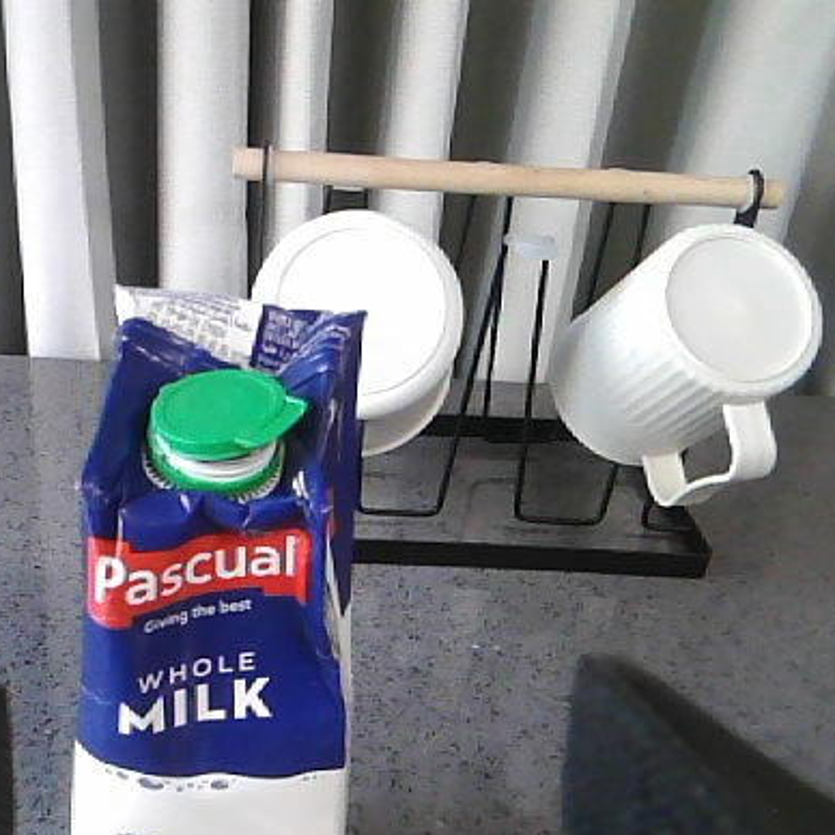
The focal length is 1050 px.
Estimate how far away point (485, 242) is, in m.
0.63
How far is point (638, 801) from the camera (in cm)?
9.4
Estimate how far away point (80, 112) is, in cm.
58.1
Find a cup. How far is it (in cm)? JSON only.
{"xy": [711, 328], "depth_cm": 42.0}
